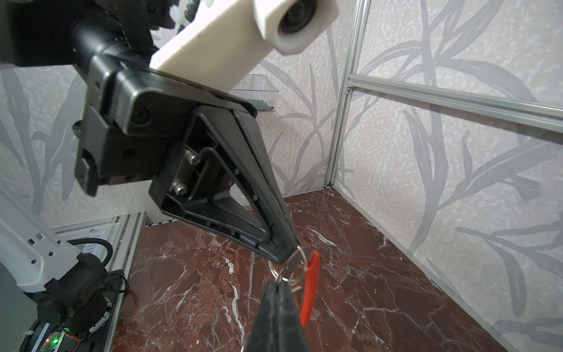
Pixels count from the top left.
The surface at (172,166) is 40 cm above the table.
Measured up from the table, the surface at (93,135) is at 42 cm.
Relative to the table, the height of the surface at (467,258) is 8 cm.
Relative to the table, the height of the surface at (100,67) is 44 cm.
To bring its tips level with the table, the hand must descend 36 cm.
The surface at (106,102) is 43 cm above the table.
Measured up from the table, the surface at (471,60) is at 45 cm.
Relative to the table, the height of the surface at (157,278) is 0 cm.
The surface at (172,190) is 38 cm above the table.
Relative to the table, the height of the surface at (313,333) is 0 cm.
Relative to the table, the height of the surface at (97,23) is 46 cm.
